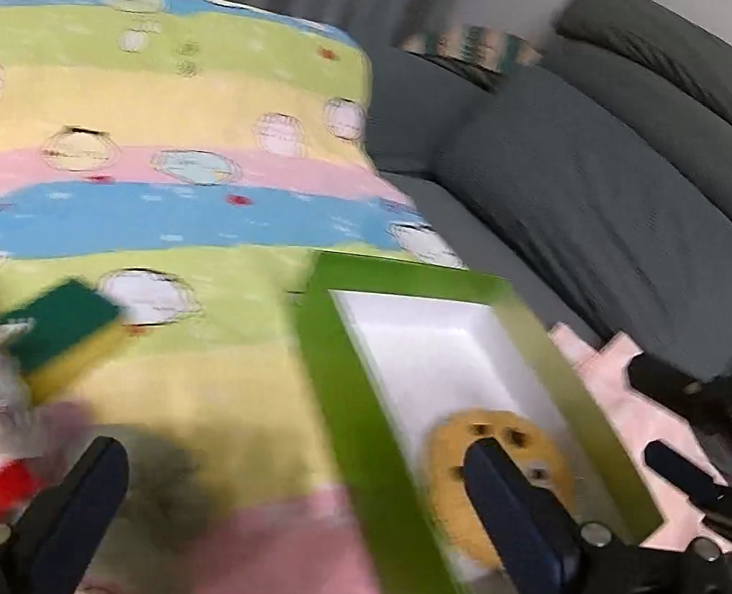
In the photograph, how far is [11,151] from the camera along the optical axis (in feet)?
1.276

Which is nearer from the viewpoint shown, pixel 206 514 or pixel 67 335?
pixel 206 514

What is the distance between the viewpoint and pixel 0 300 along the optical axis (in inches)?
9.76

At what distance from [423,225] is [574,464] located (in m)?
0.405

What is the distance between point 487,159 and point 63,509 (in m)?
0.842

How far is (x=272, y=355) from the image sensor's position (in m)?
0.320

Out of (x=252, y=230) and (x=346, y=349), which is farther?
(x=252, y=230)

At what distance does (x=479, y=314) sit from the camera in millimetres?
432

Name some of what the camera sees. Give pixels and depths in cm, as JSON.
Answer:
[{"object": "green-and-yellow sponge", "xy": [70, 333], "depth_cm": 22.7}]

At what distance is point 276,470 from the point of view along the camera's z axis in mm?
247

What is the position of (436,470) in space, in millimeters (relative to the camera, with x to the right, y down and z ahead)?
(48, 111, 270)

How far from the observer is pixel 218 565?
0.613 feet

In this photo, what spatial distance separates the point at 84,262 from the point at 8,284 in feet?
0.230

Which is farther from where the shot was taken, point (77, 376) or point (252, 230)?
point (252, 230)

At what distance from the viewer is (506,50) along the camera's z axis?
3.074ft

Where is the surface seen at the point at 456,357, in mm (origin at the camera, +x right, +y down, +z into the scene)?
(85, 55, 402)

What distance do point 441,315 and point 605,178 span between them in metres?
0.509

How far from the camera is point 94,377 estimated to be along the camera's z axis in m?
0.242
